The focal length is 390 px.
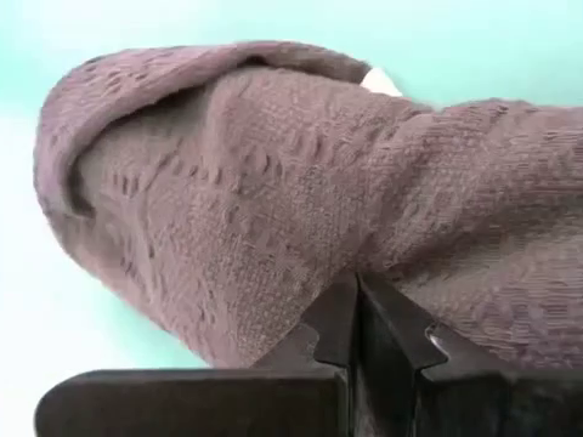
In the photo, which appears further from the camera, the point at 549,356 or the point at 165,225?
the point at 165,225

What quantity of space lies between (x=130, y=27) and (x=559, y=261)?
280 millimetres

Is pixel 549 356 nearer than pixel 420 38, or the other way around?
pixel 549 356

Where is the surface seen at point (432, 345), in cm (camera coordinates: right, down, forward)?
(2.3, 2.1, 6.3)

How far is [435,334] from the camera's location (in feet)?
0.22

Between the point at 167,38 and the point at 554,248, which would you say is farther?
the point at 167,38

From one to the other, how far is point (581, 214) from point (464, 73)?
0.211 ft

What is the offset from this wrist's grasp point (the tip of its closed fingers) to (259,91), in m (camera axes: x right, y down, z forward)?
(-0.028, -0.062, 0.023)

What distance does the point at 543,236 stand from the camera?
0.10 meters

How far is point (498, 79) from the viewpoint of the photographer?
0.12 metres

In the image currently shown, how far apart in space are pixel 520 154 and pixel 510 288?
0.108 feet

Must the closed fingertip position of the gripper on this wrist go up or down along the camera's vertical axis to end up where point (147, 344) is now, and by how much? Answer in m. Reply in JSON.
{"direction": "down", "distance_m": 0.046}

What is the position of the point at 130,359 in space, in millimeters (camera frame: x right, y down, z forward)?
(-87, 77, 217)

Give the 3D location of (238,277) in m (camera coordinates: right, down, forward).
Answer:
(-0.016, 0.018, 0.124)

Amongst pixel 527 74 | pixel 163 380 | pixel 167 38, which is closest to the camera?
pixel 163 380

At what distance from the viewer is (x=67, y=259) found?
10.61 inches

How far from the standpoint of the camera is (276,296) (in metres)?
0.12

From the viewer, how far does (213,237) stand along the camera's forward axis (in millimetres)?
129

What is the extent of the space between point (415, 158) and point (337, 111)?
0.095ft

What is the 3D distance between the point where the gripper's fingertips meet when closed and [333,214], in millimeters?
22

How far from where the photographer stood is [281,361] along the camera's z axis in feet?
0.20

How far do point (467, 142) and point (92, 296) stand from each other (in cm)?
23.2

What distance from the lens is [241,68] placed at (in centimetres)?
14.0

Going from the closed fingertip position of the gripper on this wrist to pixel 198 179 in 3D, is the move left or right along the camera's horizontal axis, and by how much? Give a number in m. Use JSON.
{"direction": "left", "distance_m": 0.049}

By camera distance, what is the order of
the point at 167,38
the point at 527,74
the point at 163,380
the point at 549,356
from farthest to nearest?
the point at 167,38, the point at 527,74, the point at 549,356, the point at 163,380

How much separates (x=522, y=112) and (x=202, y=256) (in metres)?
0.10

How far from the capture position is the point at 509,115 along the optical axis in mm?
101
